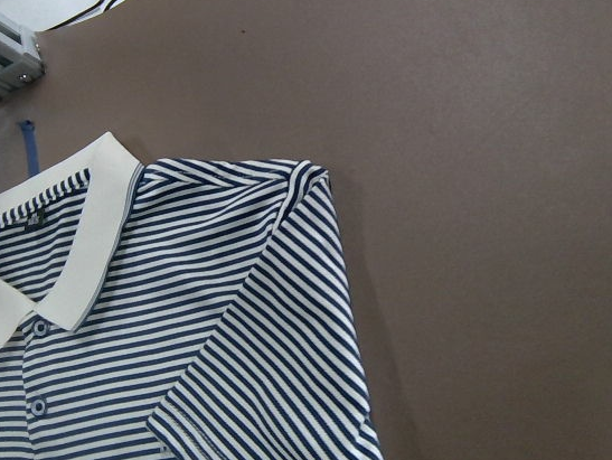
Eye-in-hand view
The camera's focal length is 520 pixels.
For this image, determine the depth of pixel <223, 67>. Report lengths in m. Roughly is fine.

0.34 m

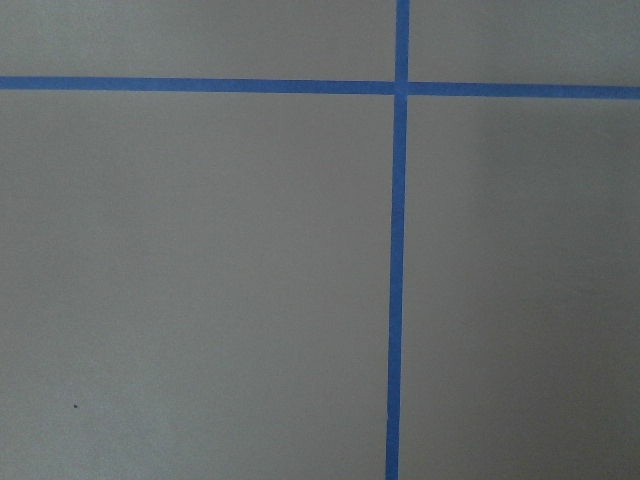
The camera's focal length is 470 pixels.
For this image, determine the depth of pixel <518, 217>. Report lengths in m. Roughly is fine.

0.36 m

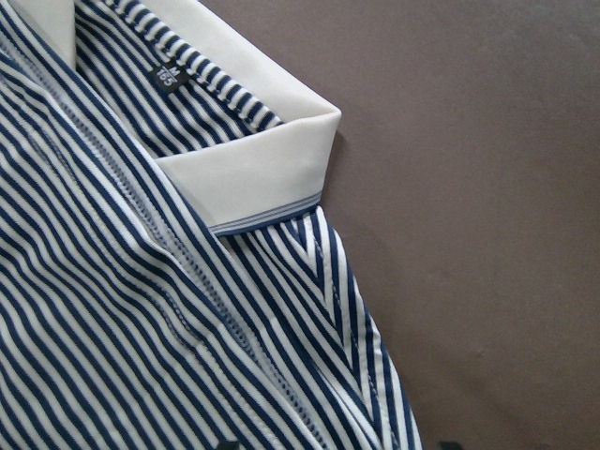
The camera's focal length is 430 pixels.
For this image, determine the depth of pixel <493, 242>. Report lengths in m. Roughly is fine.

0.18 m

